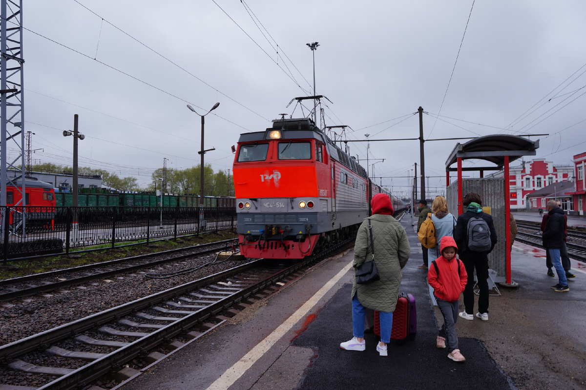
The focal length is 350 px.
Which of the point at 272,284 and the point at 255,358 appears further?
the point at 272,284

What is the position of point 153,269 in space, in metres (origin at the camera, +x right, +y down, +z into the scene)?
(-3.71, 1.98, 9.41)

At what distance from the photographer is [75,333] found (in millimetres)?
4672

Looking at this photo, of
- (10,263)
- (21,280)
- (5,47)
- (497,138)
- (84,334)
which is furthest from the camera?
(5,47)

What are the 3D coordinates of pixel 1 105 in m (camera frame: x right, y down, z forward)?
(-10.37, -3.19, 12.61)

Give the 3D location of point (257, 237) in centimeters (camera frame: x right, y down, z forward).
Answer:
(-92, 109, 913)

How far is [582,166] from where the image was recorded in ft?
133

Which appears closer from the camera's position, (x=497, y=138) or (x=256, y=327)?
(x=256, y=327)

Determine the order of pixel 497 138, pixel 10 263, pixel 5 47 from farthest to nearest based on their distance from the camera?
pixel 5 47
pixel 10 263
pixel 497 138

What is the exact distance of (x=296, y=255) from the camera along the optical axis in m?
8.87

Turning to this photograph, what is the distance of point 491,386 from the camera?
321cm

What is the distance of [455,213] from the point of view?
312 inches

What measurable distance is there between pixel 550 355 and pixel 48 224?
40.4 feet

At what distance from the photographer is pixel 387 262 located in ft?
12.5

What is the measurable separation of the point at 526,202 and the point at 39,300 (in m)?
75.4

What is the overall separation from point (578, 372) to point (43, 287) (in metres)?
8.52

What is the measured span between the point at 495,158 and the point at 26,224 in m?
12.6

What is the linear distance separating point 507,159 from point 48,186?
26.3m

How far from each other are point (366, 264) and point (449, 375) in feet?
4.22

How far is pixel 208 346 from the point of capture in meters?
4.28

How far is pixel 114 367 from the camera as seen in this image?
3.74 m

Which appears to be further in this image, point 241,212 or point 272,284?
point 241,212

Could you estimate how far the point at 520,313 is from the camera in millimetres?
5148
